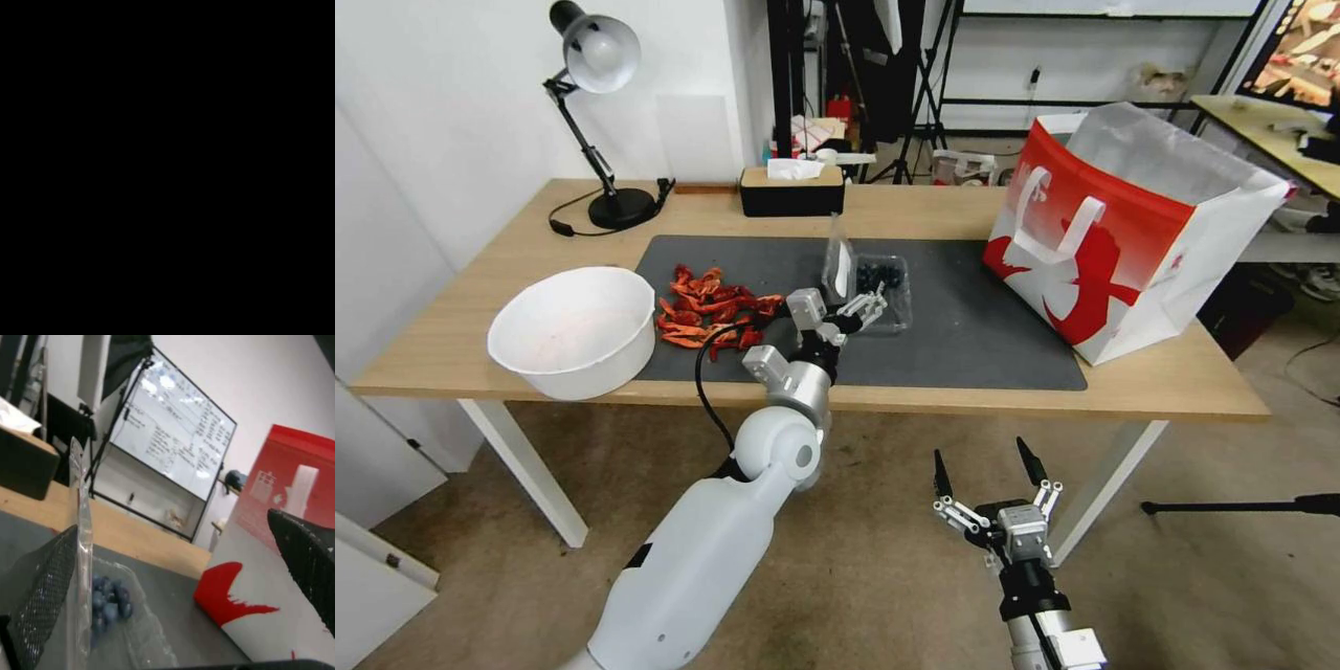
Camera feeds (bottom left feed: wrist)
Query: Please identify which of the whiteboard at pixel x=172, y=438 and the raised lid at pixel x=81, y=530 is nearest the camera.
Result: The raised lid
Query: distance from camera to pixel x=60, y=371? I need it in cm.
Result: Around 224.2cm
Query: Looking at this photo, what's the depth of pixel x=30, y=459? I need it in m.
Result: Around 0.402m
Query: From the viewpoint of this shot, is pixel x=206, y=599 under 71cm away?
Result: Yes
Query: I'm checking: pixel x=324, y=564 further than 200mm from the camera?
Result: No
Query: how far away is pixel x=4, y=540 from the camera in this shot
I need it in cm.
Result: Around 27.9cm
